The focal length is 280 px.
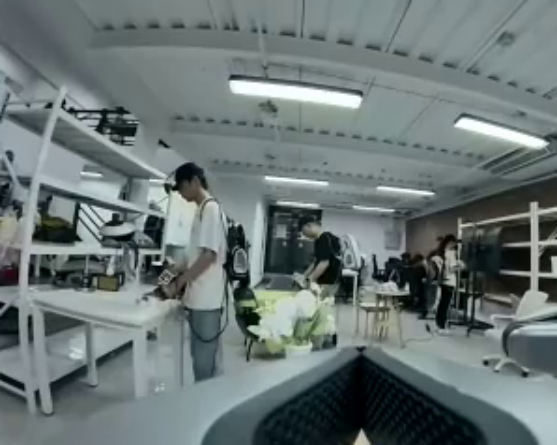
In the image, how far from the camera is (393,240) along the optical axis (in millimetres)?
4702

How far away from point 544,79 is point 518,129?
0.619 meters

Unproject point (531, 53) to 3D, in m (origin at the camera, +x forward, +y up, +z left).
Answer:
(1.518, 1.488, -2.071)

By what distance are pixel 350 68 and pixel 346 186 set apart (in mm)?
2784

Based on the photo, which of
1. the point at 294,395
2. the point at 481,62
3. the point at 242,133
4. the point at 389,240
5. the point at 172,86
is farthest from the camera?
the point at 389,240

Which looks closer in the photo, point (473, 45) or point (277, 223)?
point (473, 45)

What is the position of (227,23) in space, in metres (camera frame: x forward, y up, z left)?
(2.131, 1.661, 0.515)

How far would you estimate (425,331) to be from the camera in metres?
3.644

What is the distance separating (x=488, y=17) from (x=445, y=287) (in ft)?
12.887

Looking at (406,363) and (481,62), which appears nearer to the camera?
(406,363)

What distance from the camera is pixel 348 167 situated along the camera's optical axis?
4.738m

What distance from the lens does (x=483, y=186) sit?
4.245 m

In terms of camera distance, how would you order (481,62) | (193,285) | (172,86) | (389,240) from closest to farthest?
1. (193,285)
2. (481,62)
3. (172,86)
4. (389,240)

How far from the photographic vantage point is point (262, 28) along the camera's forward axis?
2.143 metres

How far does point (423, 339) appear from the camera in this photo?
3.367 m

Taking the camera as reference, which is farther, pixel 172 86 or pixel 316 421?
pixel 172 86

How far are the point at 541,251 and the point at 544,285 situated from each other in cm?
49.0

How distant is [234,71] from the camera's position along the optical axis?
2.839 metres

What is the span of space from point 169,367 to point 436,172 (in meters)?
4.819

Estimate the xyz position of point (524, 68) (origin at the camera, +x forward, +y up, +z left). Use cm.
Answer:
(171.2, 145.6, -217.0)

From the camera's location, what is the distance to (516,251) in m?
3.314

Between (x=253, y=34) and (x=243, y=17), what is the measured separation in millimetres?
166

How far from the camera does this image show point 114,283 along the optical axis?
201.8 centimetres
